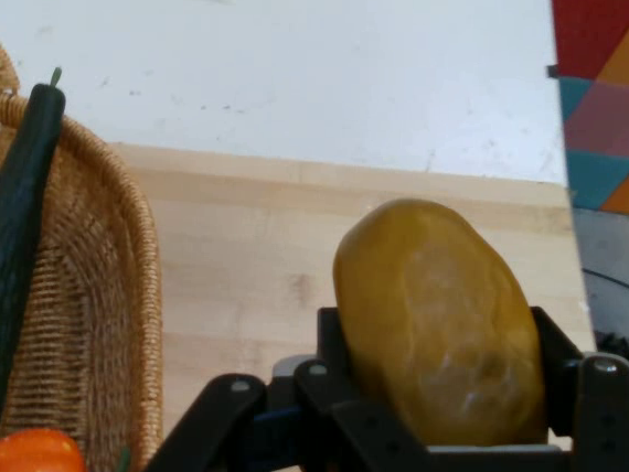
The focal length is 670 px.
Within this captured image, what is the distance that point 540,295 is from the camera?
0.45 metres

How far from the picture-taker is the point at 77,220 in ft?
1.39

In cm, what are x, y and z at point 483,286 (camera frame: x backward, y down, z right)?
(-16.0, 1.2, 4.0)

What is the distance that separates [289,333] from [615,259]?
1.04 metres

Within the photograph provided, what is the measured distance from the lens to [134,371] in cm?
34.6

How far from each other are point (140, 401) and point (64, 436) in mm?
37

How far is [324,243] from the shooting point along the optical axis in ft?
1.49

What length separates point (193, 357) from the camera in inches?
15.84

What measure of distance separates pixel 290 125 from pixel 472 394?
0.40 m

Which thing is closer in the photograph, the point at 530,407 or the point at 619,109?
the point at 530,407

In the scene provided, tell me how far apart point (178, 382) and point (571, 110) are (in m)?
0.83

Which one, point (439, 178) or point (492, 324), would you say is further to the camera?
point (439, 178)

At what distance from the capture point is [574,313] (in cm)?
44.6

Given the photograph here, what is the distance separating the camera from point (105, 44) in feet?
1.79

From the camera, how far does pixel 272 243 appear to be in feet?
1.48

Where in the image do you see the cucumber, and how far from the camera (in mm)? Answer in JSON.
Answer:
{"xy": [4, 258], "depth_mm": 340}

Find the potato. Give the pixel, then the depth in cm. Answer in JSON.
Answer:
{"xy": [439, 326], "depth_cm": 15.0}

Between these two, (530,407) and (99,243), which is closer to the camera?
(530,407)

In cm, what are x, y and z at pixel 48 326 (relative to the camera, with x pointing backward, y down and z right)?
(-39.4, 5.4, -15.6)
